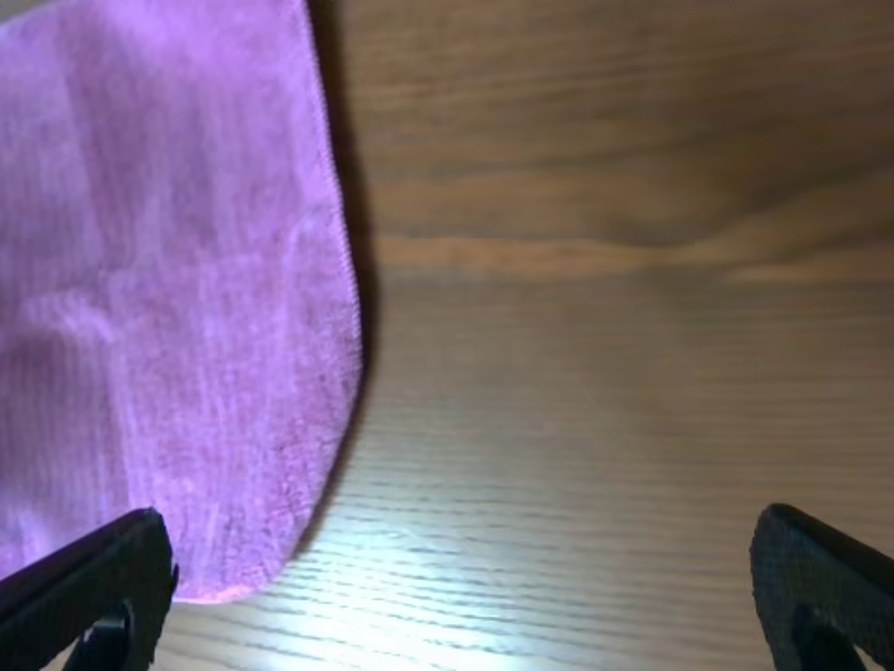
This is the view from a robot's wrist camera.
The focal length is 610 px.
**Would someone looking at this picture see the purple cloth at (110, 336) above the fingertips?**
yes

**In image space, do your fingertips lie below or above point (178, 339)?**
below

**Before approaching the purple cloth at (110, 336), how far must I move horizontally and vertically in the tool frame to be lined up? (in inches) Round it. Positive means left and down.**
+6, +2

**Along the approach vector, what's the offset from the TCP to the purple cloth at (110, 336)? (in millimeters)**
183

